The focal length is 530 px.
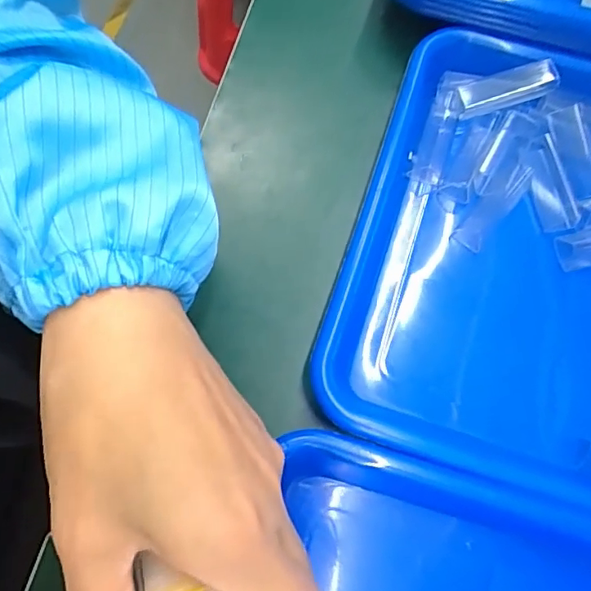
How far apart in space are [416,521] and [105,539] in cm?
15.5

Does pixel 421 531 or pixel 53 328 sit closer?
pixel 53 328

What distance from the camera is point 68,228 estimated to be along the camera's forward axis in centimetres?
17.2

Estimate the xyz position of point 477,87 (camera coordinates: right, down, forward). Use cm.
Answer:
(10.8, -12.3, 31.4)

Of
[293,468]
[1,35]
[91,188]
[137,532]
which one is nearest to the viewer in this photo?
[137,532]

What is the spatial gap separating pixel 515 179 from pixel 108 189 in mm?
231

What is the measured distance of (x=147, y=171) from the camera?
188 millimetres

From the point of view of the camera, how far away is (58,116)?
0.609 ft

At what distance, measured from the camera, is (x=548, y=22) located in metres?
0.311

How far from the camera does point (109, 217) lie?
17.6 cm

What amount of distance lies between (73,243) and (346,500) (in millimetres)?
174

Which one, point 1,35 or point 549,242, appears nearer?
point 1,35

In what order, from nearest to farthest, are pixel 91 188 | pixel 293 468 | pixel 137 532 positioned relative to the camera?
pixel 137 532 < pixel 91 188 < pixel 293 468

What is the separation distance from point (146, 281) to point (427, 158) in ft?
0.662

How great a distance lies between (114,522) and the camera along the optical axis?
0.161 metres

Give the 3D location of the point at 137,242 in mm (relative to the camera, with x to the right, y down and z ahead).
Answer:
(-52, -18, 176)

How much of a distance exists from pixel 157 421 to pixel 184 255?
61 millimetres

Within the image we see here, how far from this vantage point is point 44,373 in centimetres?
16.5

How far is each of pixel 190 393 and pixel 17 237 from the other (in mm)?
74

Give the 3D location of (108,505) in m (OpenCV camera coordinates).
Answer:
(-0.057, 0.063, 0.160)

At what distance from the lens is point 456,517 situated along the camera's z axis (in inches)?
10.02

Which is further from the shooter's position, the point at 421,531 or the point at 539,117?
the point at 539,117

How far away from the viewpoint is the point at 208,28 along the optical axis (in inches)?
47.96
